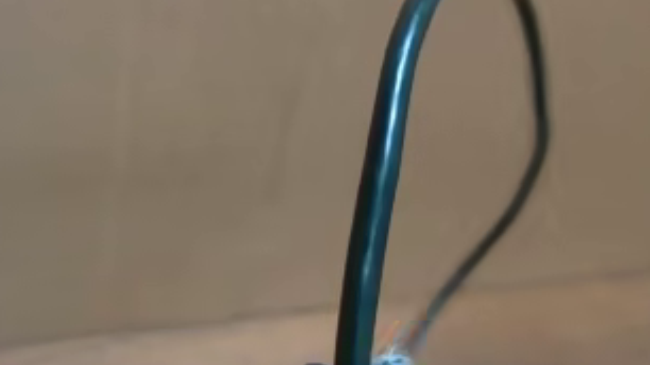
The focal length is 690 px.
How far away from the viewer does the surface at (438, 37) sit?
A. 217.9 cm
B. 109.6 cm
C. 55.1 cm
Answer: C. 55.1 cm
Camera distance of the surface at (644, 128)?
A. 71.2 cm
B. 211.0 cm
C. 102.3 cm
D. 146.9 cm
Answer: A. 71.2 cm
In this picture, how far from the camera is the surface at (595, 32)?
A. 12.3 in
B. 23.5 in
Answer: B. 23.5 in
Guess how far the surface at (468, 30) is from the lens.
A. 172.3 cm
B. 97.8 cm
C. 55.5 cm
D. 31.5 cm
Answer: C. 55.5 cm
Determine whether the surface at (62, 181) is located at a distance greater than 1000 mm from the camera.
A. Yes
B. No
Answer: B. No
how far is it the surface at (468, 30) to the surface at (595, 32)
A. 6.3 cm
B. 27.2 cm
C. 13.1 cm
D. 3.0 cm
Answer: C. 13.1 cm
